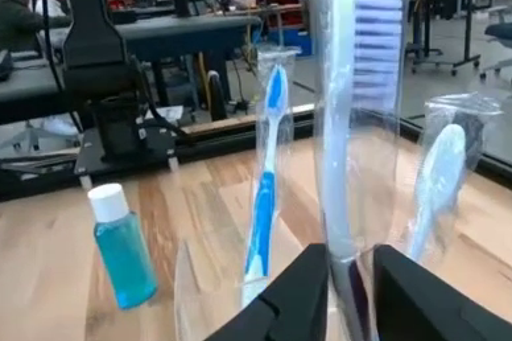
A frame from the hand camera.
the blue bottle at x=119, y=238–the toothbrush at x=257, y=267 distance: 122 mm
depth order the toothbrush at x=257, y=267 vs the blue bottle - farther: The blue bottle
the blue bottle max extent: 94 mm
